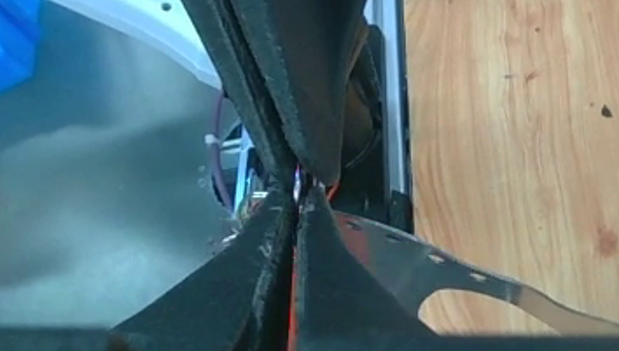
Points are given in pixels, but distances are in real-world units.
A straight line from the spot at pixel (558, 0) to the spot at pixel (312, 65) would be 44 cm long.
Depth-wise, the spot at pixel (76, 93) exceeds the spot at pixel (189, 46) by 27 cm.
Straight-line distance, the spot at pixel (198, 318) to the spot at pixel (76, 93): 65 cm.
